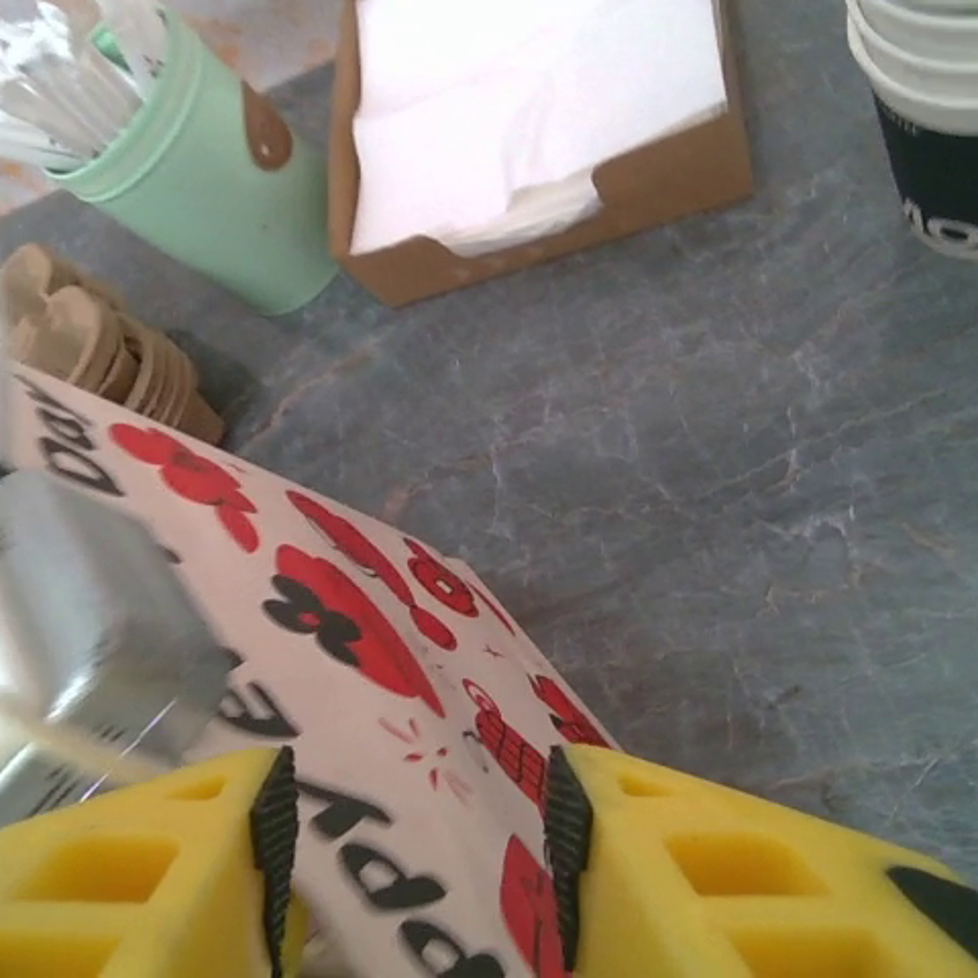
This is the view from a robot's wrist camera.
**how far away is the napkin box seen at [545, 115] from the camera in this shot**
0.388 m

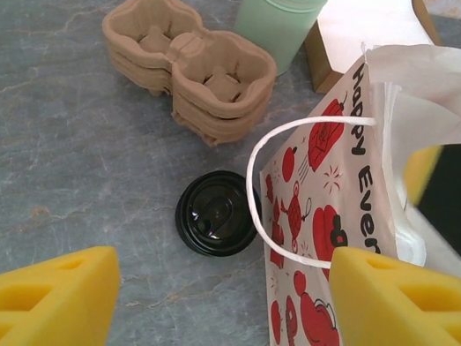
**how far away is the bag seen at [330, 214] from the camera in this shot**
0.251 m

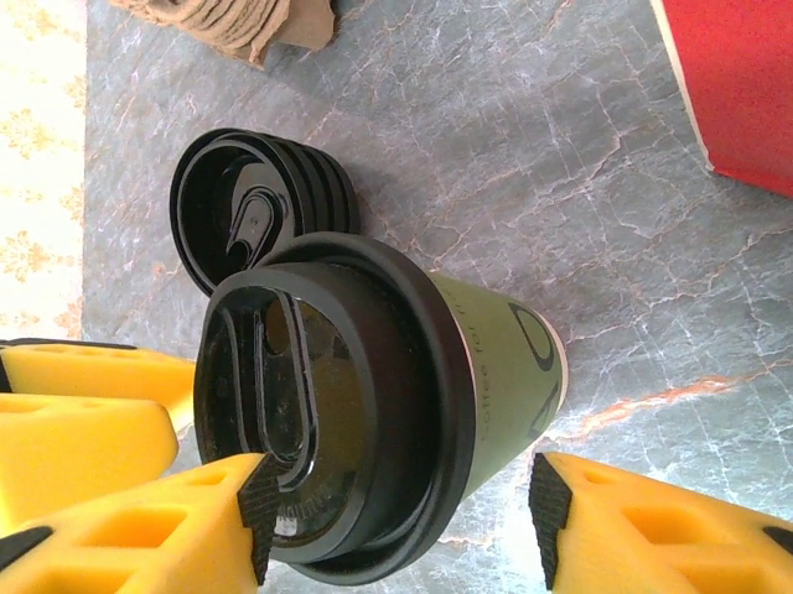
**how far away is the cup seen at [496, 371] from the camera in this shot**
0.125 m

